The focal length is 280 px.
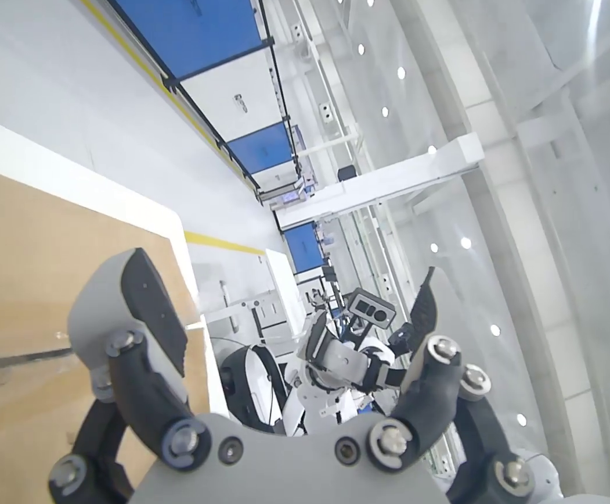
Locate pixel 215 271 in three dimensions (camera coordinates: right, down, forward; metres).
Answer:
(-0.823, 0.175, 2.508)

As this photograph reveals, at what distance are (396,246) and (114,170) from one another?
717.3 cm

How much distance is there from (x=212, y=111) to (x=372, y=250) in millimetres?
5708

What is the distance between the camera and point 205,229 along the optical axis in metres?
2.606

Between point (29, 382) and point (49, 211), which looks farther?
point (49, 211)

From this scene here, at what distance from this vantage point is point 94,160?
1365 millimetres

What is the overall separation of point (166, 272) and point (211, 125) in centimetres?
384.2

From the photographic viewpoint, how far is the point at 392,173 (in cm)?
632.7

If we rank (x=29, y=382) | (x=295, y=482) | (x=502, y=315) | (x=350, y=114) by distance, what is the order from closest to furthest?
(x=295, y=482) < (x=29, y=382) < (x=502, y=315) < (x=350, y=114)

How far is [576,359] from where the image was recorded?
4736 millimetres

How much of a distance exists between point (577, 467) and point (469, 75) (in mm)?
7482

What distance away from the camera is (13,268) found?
0.151 m

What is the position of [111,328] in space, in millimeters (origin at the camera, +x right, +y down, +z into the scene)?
(-54, 21, 73)

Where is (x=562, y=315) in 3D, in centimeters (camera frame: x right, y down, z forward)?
(455.0, 112.0, 482.7)

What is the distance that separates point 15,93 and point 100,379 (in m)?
1.588

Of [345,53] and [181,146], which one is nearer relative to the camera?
[181,146]

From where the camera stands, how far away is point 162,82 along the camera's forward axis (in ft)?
8.577

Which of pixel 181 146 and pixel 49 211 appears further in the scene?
pixel 181 146

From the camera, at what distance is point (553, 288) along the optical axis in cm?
488.1

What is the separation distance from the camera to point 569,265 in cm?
468.4

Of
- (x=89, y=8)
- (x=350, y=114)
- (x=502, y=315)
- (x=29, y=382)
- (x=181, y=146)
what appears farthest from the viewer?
(x=350, y=114)

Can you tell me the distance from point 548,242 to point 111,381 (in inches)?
258.68

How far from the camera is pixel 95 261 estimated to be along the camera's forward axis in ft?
0.712
